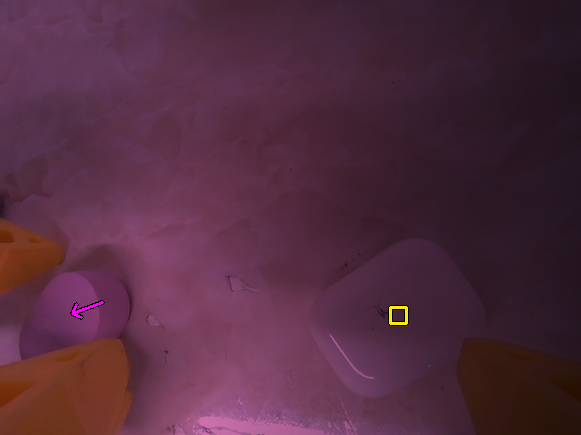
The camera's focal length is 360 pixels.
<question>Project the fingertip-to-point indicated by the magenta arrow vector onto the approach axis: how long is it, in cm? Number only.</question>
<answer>6.4</answer>
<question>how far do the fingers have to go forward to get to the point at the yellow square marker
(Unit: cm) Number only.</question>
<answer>2.9</answer>
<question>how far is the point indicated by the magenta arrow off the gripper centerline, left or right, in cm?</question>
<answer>left 10.4</answer>
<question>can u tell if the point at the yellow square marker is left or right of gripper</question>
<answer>right</answer>
